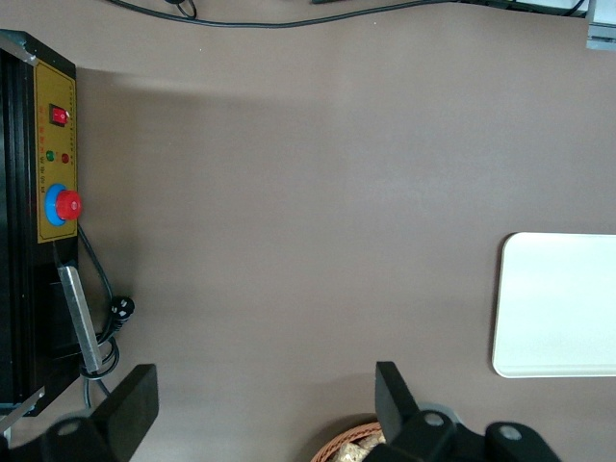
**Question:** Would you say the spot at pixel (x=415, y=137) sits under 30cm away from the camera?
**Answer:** no

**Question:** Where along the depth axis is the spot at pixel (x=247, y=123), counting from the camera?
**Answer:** 57cm

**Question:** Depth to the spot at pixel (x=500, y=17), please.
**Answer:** 59cm

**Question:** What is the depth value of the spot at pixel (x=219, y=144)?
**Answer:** 56cm

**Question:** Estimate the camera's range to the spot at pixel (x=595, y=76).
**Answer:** 62cm

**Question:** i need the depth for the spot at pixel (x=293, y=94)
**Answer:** 57cm

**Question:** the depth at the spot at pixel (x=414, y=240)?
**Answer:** 61cm

